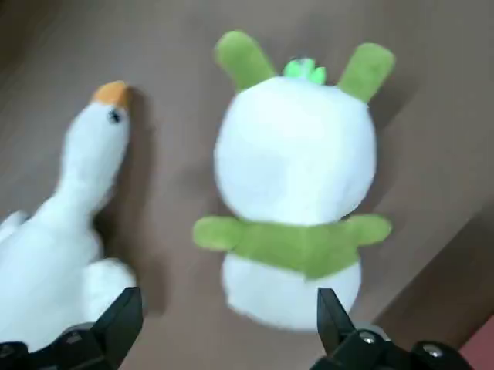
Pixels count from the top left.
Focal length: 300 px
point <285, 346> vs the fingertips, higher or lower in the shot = lower
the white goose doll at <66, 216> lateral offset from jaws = left: 14 centimetres
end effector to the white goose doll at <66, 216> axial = 9 centimetres
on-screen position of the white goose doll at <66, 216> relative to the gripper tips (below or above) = above
